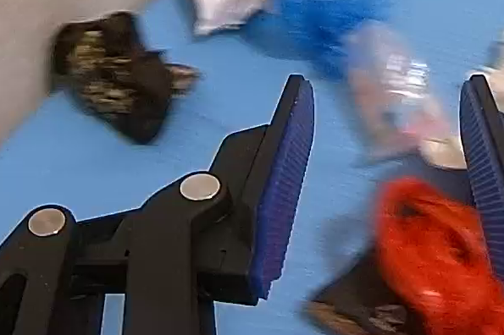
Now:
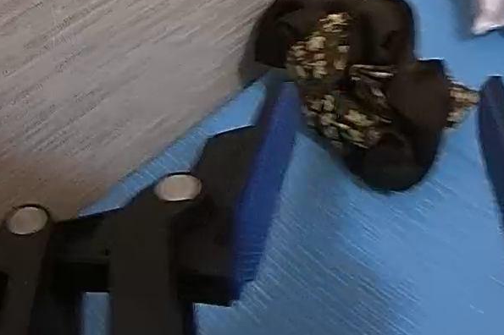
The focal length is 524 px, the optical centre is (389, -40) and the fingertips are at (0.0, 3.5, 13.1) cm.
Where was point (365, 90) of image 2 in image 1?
[113, 73]
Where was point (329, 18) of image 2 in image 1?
[91, 33]
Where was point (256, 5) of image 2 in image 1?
[41, 36]
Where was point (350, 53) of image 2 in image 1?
[105, 52]
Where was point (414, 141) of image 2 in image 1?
[154, 104]
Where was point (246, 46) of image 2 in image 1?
[43, 65]
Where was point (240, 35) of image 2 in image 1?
[36, 59]
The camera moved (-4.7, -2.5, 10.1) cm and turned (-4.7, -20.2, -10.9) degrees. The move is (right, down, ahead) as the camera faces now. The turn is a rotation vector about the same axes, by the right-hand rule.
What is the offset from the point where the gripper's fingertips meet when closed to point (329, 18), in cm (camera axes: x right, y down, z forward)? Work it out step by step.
Match in image 1: (91, 33)
Lens distortion: large, but it mostly cancels out here
With the camera's turn undone = (91, 33) rotated by (4.7, 20.2, 10.9) degrees = (299, -51)
Shift in y = -51 - 18 = -69 px
Pixels from centre = -51 - (-40) = -11 px
Depth = (focal length * move down - pixels from centre * move ahead) / shift = (524 * (-2.5) - (-11) * 10.1) / (-69) = (-1310 - (-111.1)) / (-69) = -1198.9 / (-69) = 17.4 cm
Right of the camera = (x - centre x) * depth / focal length = (329 - 389) * 17.4 / 524 = -2.0 cm
Down from the camera = (y - centre y) * depth / focal length = (18 - (-40)) * 17.4 / 524 = 1.9 cm
Offset = (right, down, depth) - fingertips = (-2.0, 1.9, 17.4) - (0.0, 3.5, 13.1) = (-2.0, -1.6, 4.3) cm
Would the fingertips close on that exact spot? no
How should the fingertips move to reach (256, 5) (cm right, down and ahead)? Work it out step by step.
Match in image 1: (41, 36)
Lens distortion: large, but it mostly cancels out here
With the camera's turn undone = (41, 36) rotated by (4.7, 20.2, 10.9) degrees = (261, -57)
Shift in y = -57 - 5 = -62 px
Pixels from centre = -57 - (-40) = -17 px
Depth = (focal length * move down - pixels from centre * move ahead) / shift = (524 * (-2.5) - (-17) * 10.1) / (-62) = (-1310 - (-171.7)) / (-62) = -1138.3 / (-62) = 18.4 cm
Right of the camera = (x - centre x) * depth / focal length = (256 - 389) * 18.4 / 524 = -4.7 cm
Down from the camera = (y - centre y) * depth / focal length = (5 - (-40)) * 18.4 / 524 = 1.6 cm
Offset = (right, down, depth) - fingertips = (-4.7, 1.6, 18.4) - (0.0, 3.5, 13.1) = (-4.7, -1.9, 5.3) cm
Would the fingertips close on that exact spot? no
